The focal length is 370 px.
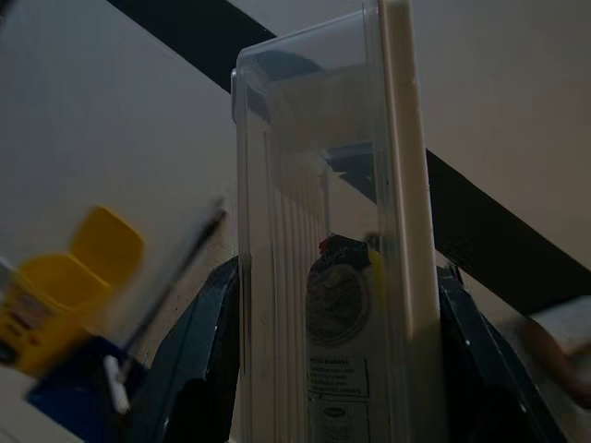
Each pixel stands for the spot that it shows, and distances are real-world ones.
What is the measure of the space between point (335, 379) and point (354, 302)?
0.021 metres

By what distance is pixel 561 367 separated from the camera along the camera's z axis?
0.908m

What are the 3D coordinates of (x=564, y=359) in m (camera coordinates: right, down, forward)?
(0.676, 0.341, 0.912)

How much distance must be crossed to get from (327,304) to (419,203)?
0.123 ft

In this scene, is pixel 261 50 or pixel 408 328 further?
pixel 261 50

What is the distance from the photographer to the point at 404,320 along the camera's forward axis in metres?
0.081

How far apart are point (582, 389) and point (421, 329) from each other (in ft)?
3.692

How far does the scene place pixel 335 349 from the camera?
9.8 cm

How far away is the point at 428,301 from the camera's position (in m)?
0.080

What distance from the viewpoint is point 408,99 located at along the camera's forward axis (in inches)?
3.64

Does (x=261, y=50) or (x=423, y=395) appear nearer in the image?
(x=423, y=395)

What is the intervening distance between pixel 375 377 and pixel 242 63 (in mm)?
117

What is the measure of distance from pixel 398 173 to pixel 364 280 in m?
0.030

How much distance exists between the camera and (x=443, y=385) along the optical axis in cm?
7.7

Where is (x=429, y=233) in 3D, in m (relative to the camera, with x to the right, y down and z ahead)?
(0.026, 0.002, 0.071)

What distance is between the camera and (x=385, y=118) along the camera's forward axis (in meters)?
0.093

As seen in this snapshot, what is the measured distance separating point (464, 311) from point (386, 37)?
7.2cm

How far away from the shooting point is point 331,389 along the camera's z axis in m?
0.099

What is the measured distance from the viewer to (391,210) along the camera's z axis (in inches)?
3.42

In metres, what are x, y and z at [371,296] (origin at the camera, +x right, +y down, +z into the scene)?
(0.020, 0.019, 0.095)

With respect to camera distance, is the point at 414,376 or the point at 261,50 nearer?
the point at 414,376
